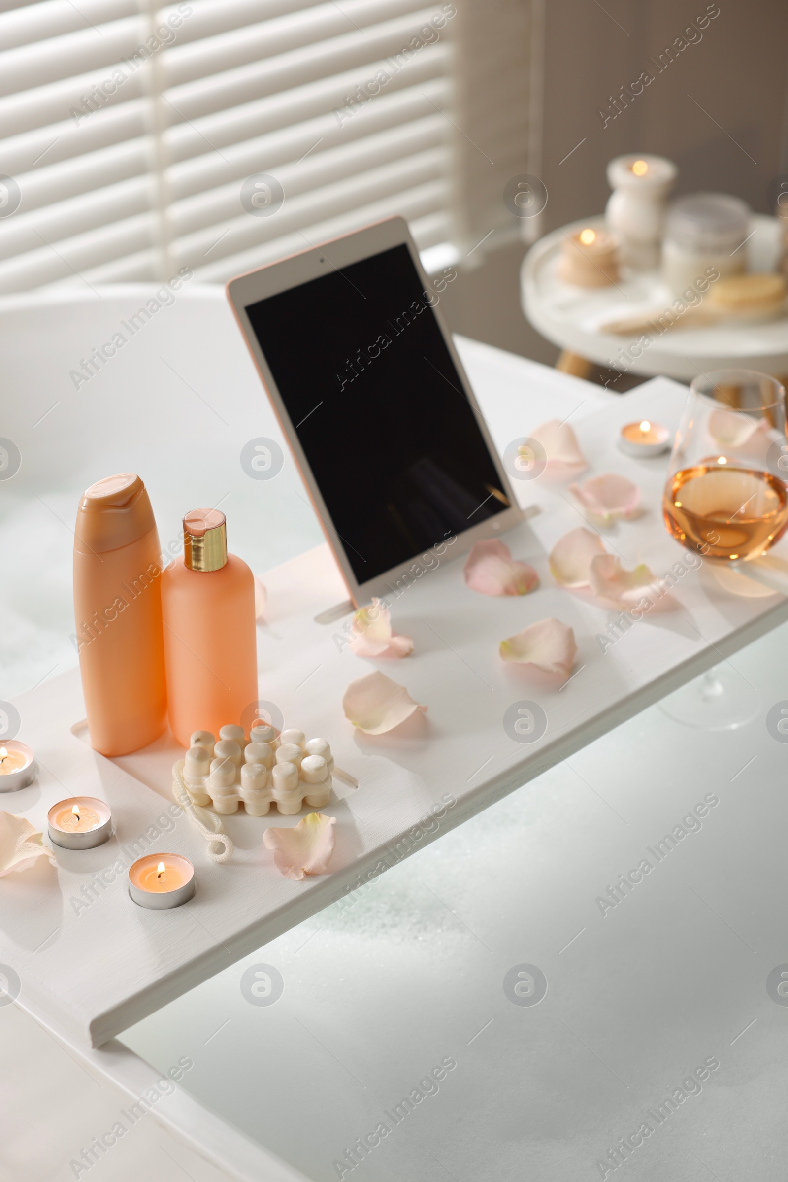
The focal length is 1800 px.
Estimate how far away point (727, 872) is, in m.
1.20
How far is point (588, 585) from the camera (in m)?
1.17
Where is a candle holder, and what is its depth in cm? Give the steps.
Pixel: (639, 206)
Edge pixels: (637, 270), (640, 156)
Span in the image = √((640 - 637)² + (270 - 156)²) = 114 px
Real span ≈ 12.3 cm
Distance from the camera = focal length · real span / span in the image = 1800 · 12.3 / 114 = 194.2 cm
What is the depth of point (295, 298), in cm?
116.4
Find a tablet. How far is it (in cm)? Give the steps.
Pixel: (376, 406)
Edge pixels: (315, 250), (433, 565)
Span in the image = √((433 - 315)² + (565 - 250)²) = 336 px
Real span ≈ 22.3 cm
Distance from the camera = focal length · real span / span in the image = 1800 · 22.3 / 336 = 119.5 cm
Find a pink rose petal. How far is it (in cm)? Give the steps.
Pixel: (378, 703)
Edge pixels: (343, 700), (425, 708)
Span in the image = √((425 - 343)² + (708 - 700)²) = 82 px
Real span ≈ 4.9 cm
Distance from the camera = focal length · real span / span in the image = 1800 · 4.9 / 82 = 107.6 cm
